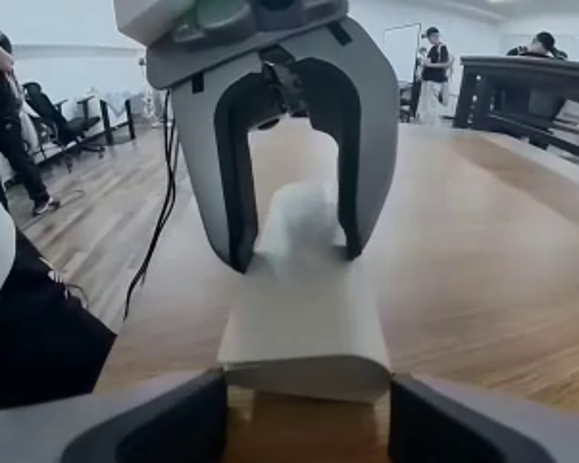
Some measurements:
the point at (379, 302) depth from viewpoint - 6.7 inches
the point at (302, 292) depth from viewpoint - 4.0 inches
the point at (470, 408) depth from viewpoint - 2.3 inches
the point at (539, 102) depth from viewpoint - 57.3 inches
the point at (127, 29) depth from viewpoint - 4.1 inches
